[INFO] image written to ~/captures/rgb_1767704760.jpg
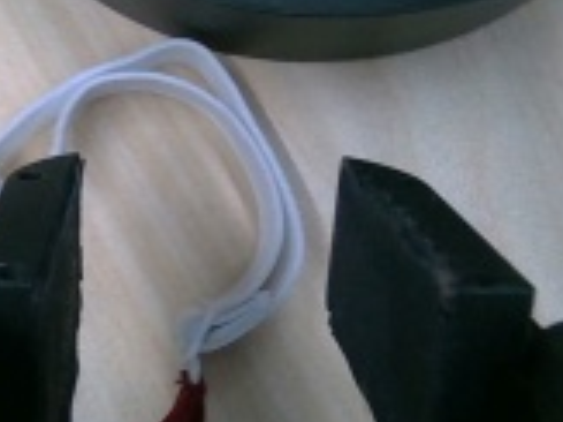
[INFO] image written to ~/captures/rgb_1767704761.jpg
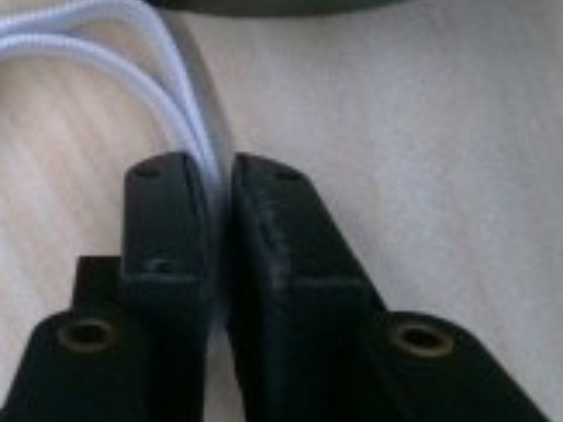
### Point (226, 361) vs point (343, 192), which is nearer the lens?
point (226, 361)

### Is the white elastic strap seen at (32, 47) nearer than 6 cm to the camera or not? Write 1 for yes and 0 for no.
0

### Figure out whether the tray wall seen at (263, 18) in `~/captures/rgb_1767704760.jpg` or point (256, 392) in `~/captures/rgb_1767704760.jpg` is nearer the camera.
the tray wall seen at (263, 18) in `~/captures/rgb_1767704760.jpg`

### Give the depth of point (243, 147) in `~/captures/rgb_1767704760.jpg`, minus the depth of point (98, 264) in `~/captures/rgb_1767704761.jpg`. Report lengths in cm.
5.7 cm

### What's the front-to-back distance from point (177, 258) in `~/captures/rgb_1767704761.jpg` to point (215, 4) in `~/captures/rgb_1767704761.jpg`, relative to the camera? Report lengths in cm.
~3.3 cm

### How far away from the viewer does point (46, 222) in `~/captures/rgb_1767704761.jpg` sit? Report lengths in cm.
~11.0 cm

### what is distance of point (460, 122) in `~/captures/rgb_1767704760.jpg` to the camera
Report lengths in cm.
~15.6 cm

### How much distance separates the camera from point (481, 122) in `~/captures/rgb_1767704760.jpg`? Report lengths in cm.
~15.7 cm

